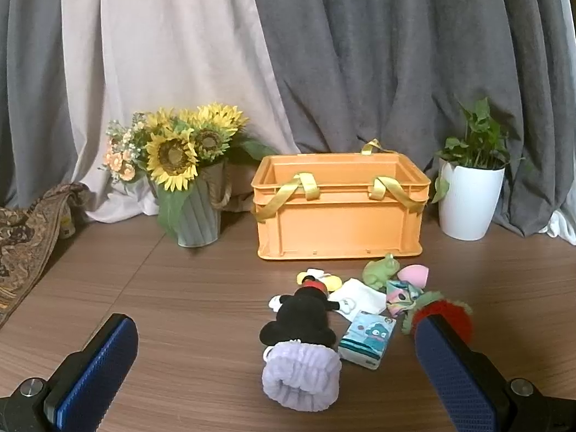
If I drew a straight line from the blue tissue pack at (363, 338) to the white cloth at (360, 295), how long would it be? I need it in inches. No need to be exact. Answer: It's about 4 inches.
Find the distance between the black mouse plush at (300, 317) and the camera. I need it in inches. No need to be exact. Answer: Somewhere near 16 inches.
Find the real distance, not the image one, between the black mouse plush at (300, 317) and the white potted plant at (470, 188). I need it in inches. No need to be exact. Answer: 16 inches or so.
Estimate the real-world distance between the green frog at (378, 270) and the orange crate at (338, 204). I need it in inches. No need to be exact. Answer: Close to 5 inches.
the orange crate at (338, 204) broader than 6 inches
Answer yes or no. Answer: yes
